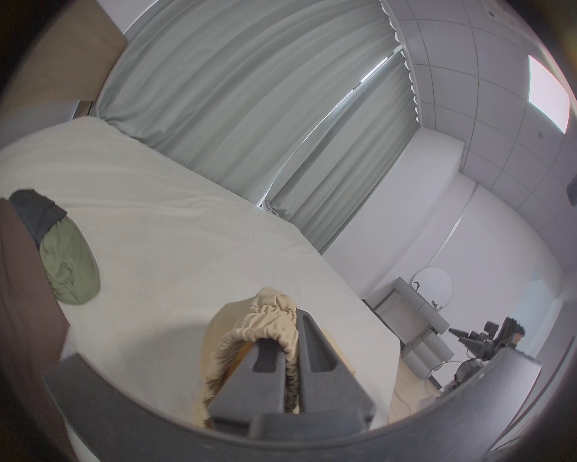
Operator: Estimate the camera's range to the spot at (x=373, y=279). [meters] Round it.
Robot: approximately 1.88 m
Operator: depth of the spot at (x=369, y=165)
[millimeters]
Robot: approximately 1695 mm
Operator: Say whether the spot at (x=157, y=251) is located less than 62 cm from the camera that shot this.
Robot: yes
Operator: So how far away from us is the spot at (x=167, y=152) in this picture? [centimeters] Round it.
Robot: approximately 77 cm
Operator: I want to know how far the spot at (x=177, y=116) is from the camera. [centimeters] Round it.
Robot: approximately 67 cm
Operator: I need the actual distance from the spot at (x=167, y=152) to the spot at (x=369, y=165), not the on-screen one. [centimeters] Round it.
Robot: approximately 202 cm
